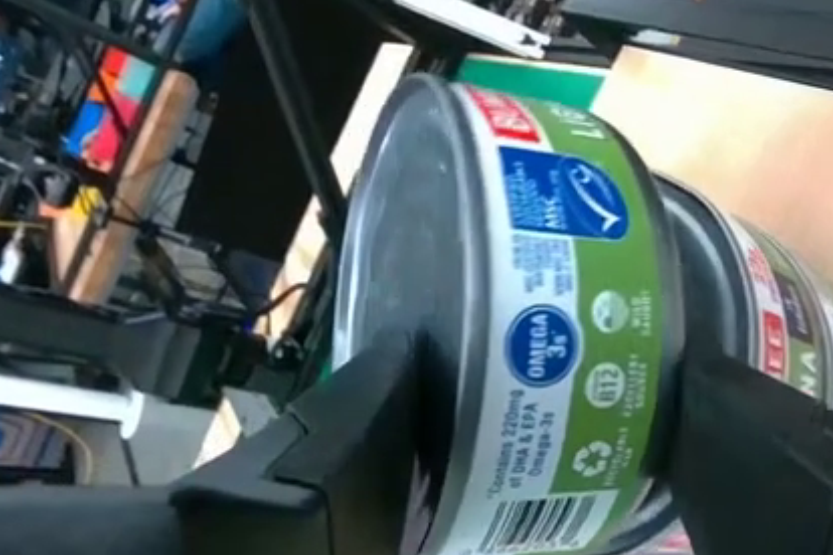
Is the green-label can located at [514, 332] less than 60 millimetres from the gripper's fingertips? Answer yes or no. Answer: yes
